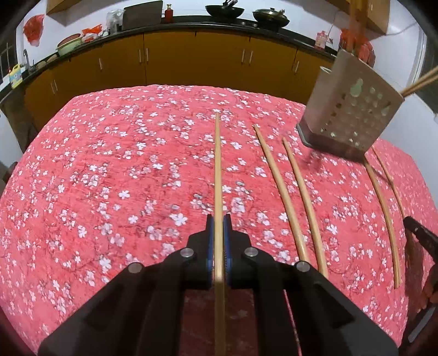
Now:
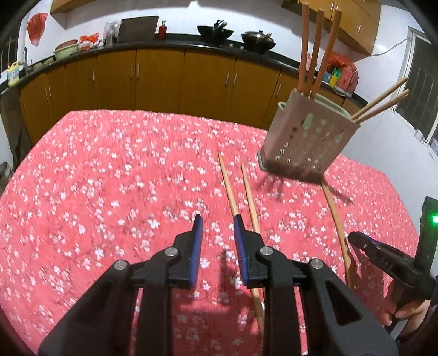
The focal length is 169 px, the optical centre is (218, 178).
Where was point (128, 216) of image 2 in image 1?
[143, 211]
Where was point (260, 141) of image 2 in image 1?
[296, 113]
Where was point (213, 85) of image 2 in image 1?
[229, 63]
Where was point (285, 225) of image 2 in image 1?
[339, 212]
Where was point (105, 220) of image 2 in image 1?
[111, 218]
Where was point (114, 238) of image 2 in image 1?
[124, 242]
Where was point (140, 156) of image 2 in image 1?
[156, 131]
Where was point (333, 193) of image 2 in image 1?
[376, 174]
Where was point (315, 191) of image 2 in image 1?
[360, 171]
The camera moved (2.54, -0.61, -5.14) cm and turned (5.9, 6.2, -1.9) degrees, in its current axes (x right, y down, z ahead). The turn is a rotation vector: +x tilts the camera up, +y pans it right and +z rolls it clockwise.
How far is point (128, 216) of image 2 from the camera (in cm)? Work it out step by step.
Match in image 1: (143, 211)
Lens distortion: too large to triangulate
Depth by eye ≈ 16.8 cm
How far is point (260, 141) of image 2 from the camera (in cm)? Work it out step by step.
Match in image 1: (296, 113)
Lens distortion: too large to triangulate
Depth by eye ≈ 33.8 cm
